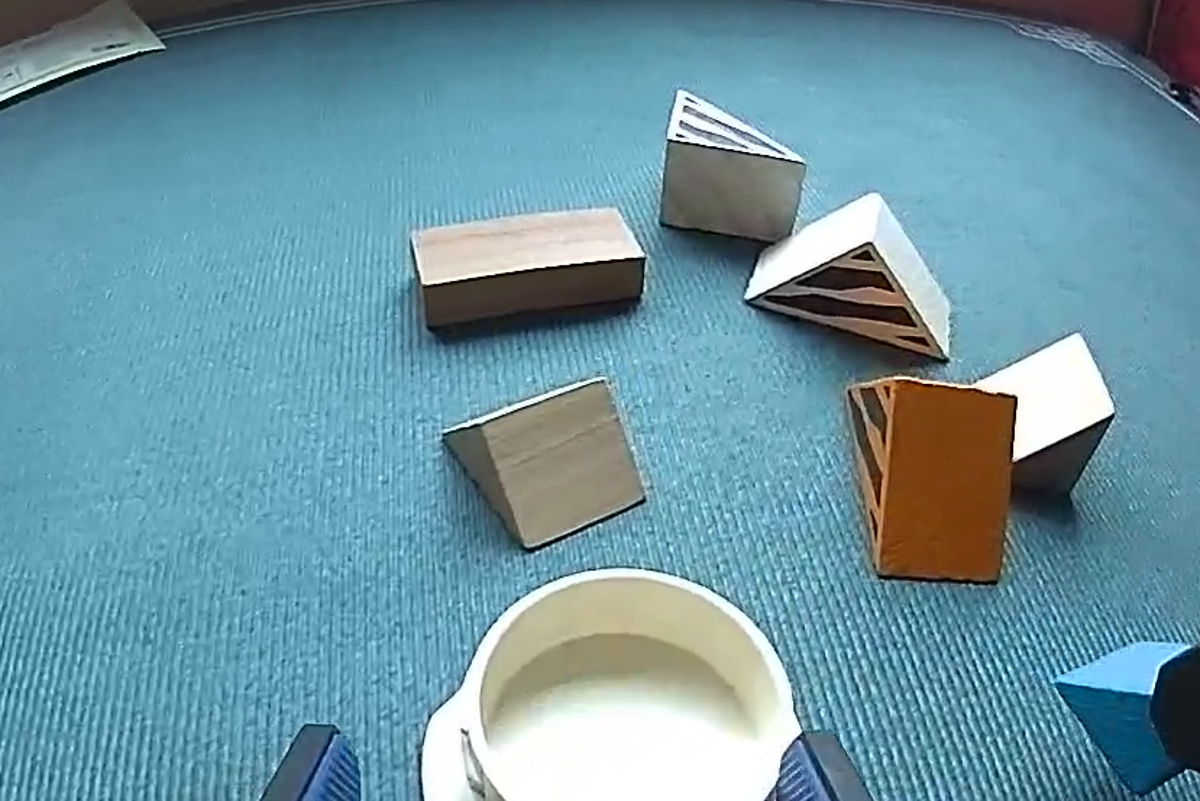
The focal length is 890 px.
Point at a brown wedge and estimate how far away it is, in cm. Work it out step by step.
Location: (555, 461)
Endpoints: (480, 492), (628, 439)
Apparent span = sqrt((628 - 480)^2 + (492 - 439)^2) = 157 px
Actual span: about 3.3 cm
Depth = focal length * actual span / apparent span = 890 * 3.3 / 157 = 18.7 cm
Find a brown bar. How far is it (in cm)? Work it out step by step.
Location: (529, 265)
Endpoints: (416, 284), (643, 253)
Apparent span = sqrt((643 - 416)^2 + (284 - 253)^2) = 229 px
Actual span: about 6.0 cm
Depth = focal length * actual span / apparent span = 890 * 6.0 / 229 = 23.3 cm
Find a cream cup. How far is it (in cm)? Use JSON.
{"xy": [627, 755], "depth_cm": 13.7}
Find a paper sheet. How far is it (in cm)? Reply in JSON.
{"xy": [26, 63], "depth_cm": 37.4}
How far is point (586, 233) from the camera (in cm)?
23.3
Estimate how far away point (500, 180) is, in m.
0.282
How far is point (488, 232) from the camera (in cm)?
23.2
